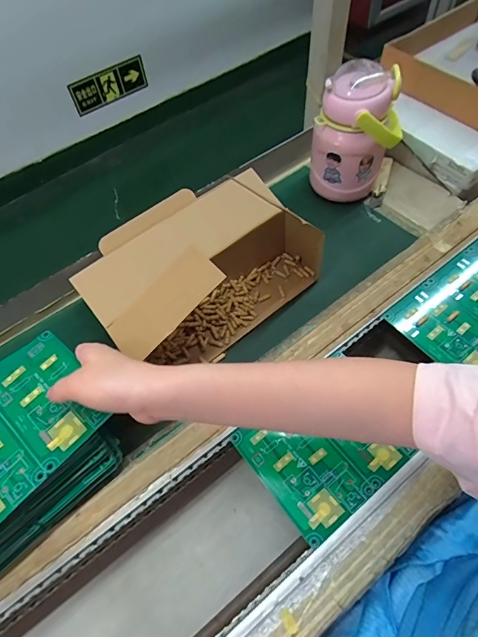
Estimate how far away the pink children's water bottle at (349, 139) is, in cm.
53.7
